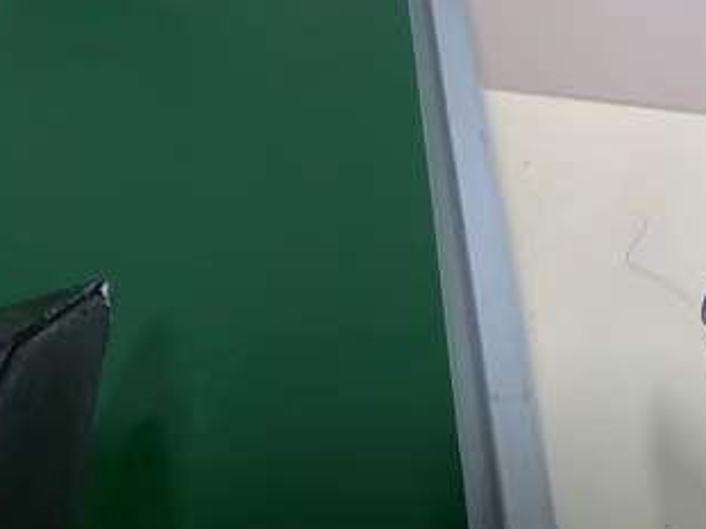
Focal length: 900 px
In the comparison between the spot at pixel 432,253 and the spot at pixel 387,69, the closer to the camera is the spot at pixel 432,253.
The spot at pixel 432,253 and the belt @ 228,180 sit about 0.032 m from each other.
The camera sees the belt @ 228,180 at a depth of 0.133 m.
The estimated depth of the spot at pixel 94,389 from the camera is 0.093 m.
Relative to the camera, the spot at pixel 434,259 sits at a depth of 0.126 m.
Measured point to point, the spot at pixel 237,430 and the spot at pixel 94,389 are 0.023 m apart.
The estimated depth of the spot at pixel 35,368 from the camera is 0.078 m.
